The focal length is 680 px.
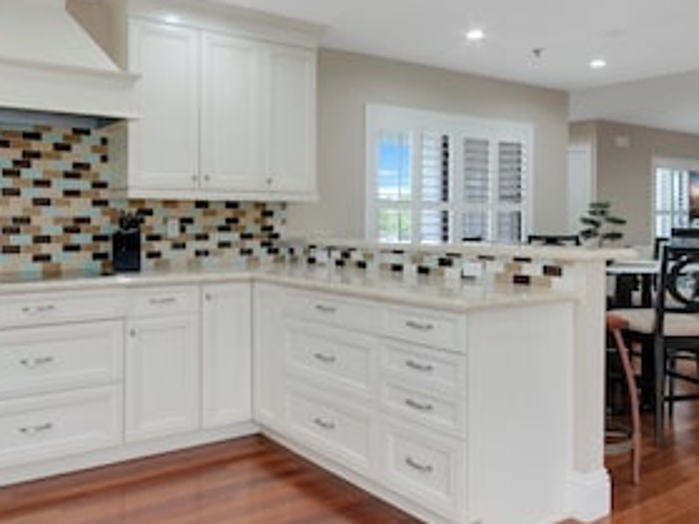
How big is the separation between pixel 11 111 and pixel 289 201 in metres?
1.69

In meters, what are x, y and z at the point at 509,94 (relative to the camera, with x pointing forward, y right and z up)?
(5.84, 1.37, 1.47)

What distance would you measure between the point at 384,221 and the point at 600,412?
8.00 feet

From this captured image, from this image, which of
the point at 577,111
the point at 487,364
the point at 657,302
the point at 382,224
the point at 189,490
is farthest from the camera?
the point at 577,111

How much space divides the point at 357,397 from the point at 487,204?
3.02 metres

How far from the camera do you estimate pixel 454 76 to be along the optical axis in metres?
5.42

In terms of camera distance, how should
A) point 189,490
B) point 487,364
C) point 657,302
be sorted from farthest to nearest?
point 657,302
point 189,490
point 487,364

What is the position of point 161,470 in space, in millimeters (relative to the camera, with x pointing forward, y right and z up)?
(3234, -878, -947)

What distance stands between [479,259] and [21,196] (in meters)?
2.31

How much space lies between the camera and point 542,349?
106 inches

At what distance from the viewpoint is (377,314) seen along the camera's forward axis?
2.84 metres

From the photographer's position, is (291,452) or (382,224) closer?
(291,452)

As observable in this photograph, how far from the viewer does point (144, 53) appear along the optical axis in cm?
349

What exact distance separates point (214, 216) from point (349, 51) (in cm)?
160

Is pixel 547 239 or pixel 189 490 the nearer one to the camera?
pixel 189 490

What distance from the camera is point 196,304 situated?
3444 millimetres

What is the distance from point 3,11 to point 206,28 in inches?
41.1

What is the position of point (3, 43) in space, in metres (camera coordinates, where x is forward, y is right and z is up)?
(3.01, -1.59, 1.01)

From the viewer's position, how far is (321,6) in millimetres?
3767

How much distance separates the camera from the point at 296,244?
4.26 meters

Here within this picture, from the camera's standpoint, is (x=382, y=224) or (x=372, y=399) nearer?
(x=372, y=399)

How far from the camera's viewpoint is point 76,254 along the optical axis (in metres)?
3.63

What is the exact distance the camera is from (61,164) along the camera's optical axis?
356cm
